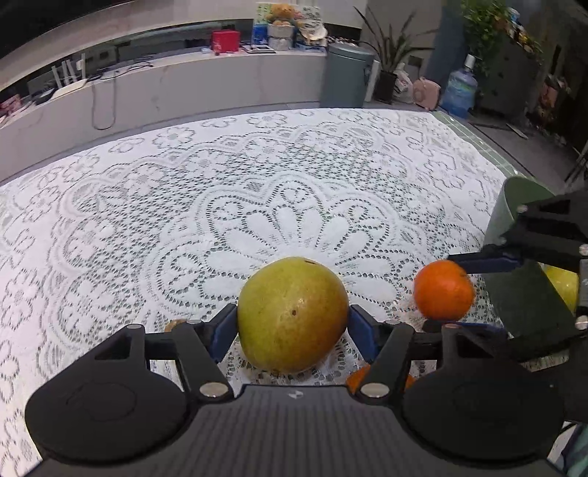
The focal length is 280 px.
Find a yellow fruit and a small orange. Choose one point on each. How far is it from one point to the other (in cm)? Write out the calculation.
Yellow fruit: pixel (293, 307), depth ≈ 12.8 cm
Small orange: pixel (444, 288), depth ≈ 15.0 cm
Offset in the image plane ≈ 9.3 cm
Depth offset = 15.0 − 12.8 = 2.2 cm
Distance = √(offset in the image plane² + depth offset²) = √(9.3² + 2.2²) = 9.6 cm
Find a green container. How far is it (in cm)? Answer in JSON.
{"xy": [525, 300], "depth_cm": 15.3}
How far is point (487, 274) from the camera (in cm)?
20.6
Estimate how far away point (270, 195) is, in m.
0.267
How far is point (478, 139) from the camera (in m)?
0.484
